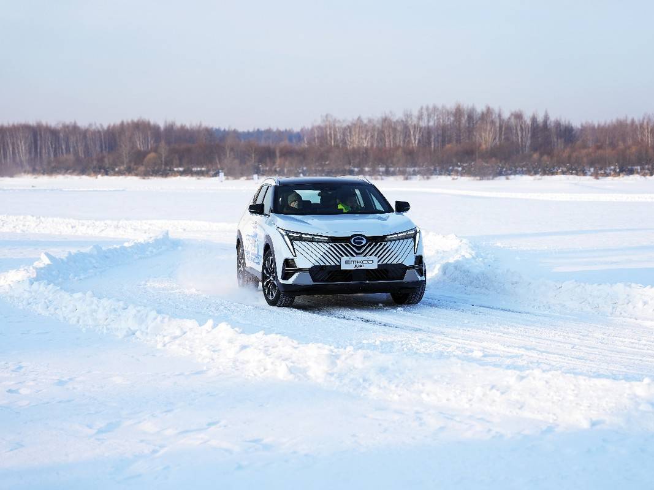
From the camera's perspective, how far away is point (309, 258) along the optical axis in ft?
30.0

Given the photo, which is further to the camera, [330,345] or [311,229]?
[311,229]

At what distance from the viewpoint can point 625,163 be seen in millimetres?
71118

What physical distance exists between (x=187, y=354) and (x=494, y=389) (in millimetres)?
3006

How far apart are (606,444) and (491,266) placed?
851 cm

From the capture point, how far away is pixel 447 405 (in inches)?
211

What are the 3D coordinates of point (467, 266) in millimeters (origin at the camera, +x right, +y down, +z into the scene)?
(2362, 366, 12277)

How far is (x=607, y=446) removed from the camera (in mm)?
4501

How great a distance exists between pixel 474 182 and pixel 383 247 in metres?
53.1

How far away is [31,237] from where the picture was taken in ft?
72.2

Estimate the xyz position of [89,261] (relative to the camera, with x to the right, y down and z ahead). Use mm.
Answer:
(-4696, 334, 14559)

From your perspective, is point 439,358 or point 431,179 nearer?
point 439,358

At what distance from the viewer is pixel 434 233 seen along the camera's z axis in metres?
18.9

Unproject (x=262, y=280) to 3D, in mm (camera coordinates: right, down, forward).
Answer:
(-897, 487, 10125)

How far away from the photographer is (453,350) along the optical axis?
22.9ft

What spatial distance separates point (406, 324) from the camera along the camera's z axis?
839cm

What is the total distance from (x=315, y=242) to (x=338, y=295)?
2.03m

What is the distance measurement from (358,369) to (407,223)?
3.77 metres

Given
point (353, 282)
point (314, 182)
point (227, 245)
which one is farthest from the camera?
point (227, 245)

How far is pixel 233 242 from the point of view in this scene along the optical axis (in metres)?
19.8

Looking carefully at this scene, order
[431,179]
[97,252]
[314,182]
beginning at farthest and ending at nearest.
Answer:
[431,179]
[97,252]
[314,182]

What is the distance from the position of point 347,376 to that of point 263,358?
0.94 metres

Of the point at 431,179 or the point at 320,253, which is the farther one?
the point at 431,179
